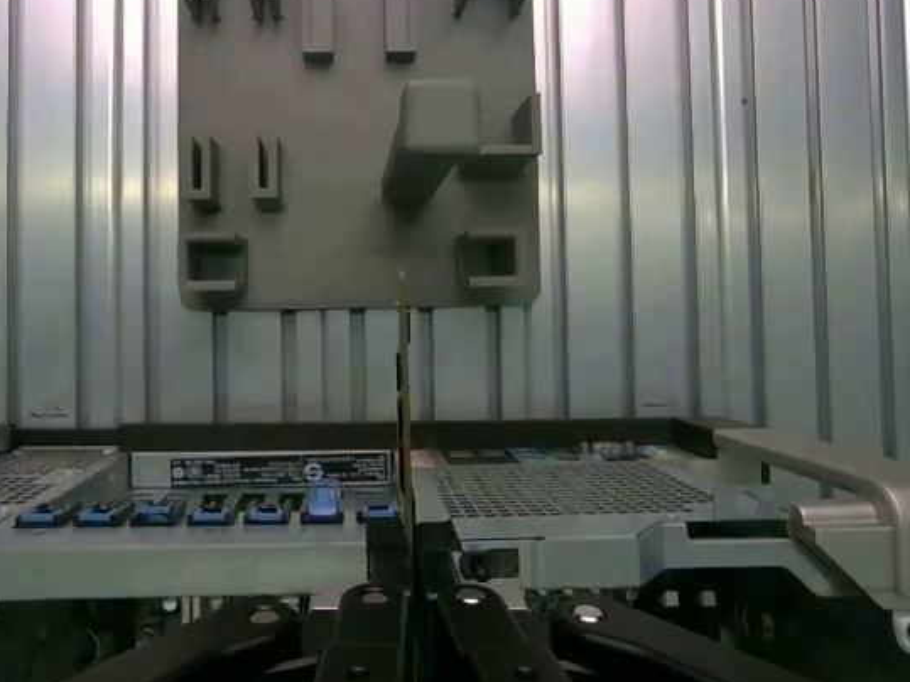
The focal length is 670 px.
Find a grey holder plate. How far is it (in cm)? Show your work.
Location: (308, 36)
Edge pixels: (181, 115), (539, 115)
Size in the image = 539 − 181 = 358 px
Physical size ≈ 20.1 cm
Depth = focal length × physical size ÷ size in the image = 670 × 20.1 ÷ 358 = 37.6 cm
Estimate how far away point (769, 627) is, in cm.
32.5
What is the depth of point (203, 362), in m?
0.387
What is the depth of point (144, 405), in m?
0.385
